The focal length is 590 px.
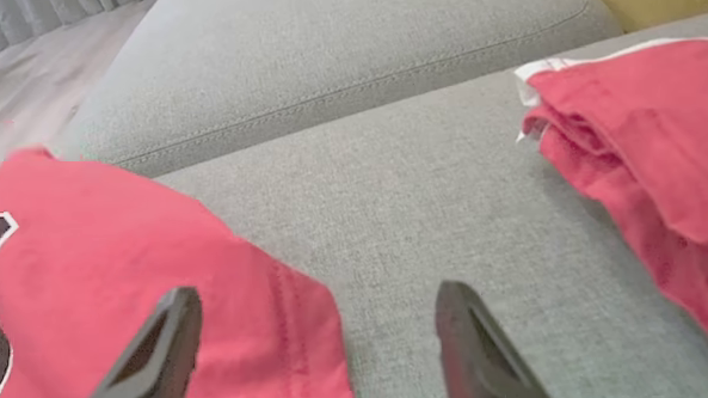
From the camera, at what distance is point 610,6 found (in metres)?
0.575

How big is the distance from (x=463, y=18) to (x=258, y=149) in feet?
0.844

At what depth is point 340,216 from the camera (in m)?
0.246

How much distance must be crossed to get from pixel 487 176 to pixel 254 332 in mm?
125

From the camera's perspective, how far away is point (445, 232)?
0.722ft

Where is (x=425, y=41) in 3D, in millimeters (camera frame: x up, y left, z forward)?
(131, -59, 515)

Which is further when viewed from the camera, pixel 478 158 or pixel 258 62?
pixel 258 62

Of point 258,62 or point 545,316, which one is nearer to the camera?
point 545,316

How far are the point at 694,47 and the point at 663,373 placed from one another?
0.424 feet

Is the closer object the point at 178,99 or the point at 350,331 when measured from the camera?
the point at 350,331

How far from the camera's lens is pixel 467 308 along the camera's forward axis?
99mm

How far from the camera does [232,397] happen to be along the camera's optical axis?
6.06 inches

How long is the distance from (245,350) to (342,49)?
16.03 inches

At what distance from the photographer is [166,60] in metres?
0.616

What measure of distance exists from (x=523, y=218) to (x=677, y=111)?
0.060 meters

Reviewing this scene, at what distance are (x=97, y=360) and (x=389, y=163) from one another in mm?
160

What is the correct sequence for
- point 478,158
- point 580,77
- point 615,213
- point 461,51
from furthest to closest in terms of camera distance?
point 461,51 → point 478,158 → point 580,77 → point 615,213

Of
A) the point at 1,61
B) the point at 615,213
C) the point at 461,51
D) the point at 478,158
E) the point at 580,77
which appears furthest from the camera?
the point at 1,61

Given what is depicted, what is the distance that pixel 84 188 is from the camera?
9.49 inches

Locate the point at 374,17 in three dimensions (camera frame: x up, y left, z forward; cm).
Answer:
(16.3, -1.7, 55.6)

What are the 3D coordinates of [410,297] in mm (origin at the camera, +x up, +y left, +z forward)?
(-32, -18, 193)

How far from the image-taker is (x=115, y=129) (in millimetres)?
542

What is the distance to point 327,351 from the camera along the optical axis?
168 mm
